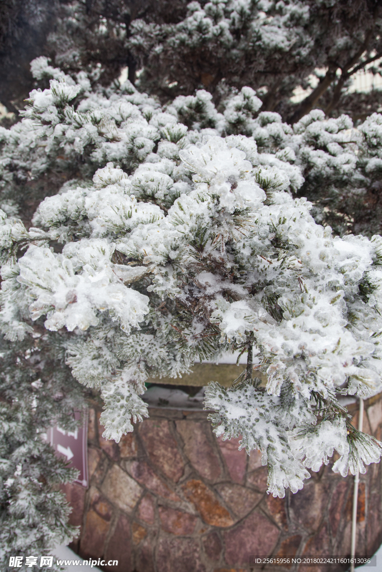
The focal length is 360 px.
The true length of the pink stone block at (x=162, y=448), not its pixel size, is 0.25 meters.
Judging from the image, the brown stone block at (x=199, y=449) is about 0.25 meters long.
